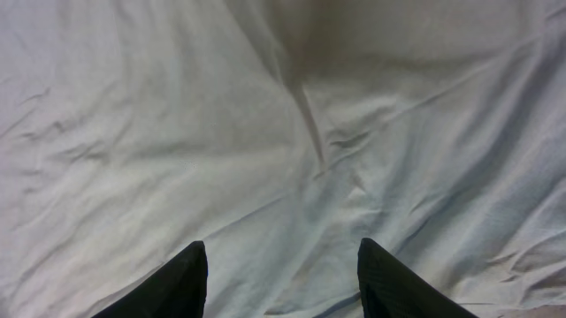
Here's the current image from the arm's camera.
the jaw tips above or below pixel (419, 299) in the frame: above
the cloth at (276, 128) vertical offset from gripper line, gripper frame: 0.6cm up
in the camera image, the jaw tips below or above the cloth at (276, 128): below
